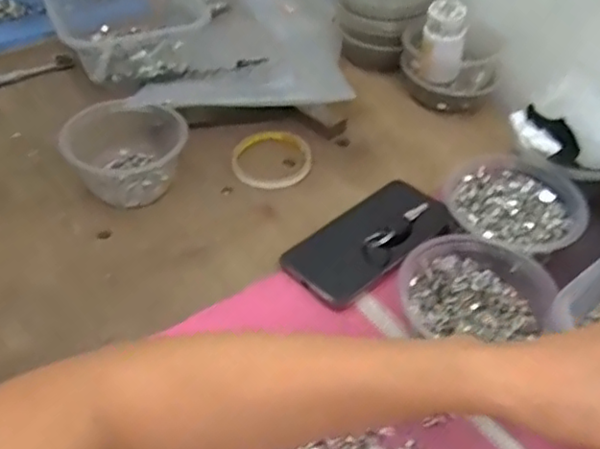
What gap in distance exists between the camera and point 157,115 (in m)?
0.64

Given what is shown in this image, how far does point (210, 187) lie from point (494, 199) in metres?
0.27

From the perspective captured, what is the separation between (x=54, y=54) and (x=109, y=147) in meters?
0.23

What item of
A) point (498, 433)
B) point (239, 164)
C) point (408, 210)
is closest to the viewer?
point (498, 433)

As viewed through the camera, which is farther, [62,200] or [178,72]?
[178,72]

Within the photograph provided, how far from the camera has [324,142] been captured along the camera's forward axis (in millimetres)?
691

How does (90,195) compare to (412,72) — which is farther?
(412,72)

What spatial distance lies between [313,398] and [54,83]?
1.884 ft

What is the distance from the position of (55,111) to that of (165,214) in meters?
0.21

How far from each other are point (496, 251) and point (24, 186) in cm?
44.7

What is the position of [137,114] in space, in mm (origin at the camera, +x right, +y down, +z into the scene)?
(-162, -109, 626)

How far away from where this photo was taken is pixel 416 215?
58.5 centimetres

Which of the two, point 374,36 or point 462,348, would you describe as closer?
point 462,348

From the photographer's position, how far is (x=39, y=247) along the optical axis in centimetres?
55.7

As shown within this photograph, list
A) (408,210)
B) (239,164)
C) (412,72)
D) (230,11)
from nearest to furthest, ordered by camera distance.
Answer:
(408,210) < (239,164) < (412,72) < (230,11)

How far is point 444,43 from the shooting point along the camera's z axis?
2.200 ft

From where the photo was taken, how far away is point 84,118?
1.981 ft

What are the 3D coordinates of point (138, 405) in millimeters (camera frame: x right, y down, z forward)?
(-78, 88, 305)

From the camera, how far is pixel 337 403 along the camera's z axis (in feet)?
1.05

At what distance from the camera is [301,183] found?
2.121 feet

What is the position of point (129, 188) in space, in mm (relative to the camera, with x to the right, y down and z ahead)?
(-167, -35, 614)

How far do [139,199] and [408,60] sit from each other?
354 millimetres

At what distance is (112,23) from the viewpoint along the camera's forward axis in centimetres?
84.5
